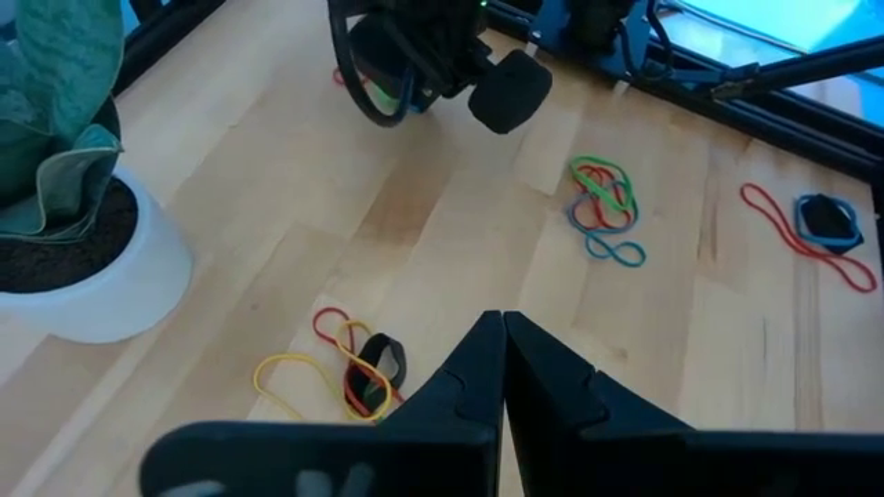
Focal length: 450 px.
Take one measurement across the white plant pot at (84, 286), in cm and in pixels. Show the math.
Real size ≈ 9.7 cm
Edge pixels: (54, 335), (166, 217)
Size in pixels = √((166 − 54)² + (335 − 217)²) = 163 px
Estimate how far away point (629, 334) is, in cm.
35.8
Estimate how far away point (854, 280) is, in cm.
42.2
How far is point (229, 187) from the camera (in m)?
0.360
